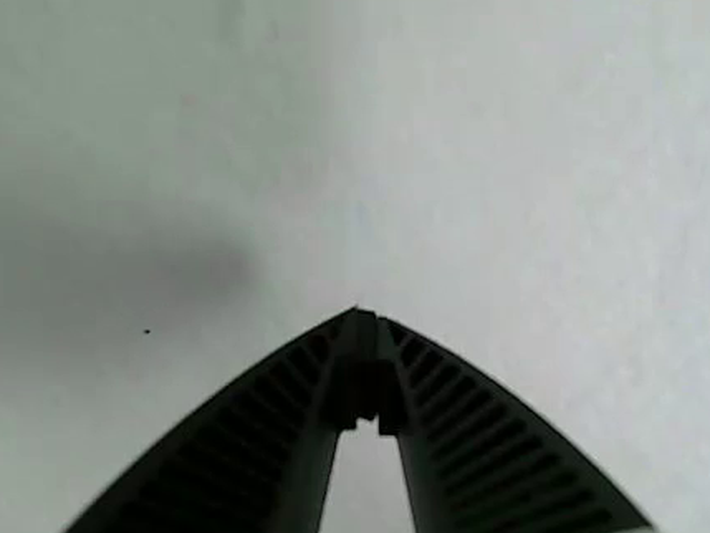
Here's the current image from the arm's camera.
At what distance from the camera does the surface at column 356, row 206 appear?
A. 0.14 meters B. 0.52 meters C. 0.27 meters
A
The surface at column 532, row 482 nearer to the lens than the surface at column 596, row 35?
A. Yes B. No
A
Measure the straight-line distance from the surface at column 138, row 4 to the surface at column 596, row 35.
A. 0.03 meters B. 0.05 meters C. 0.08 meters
C
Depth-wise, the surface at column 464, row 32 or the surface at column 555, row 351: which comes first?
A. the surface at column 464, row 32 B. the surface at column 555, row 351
A
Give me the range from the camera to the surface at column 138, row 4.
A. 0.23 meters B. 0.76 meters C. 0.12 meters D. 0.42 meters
C
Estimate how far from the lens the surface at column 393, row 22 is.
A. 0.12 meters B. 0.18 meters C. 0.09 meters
A
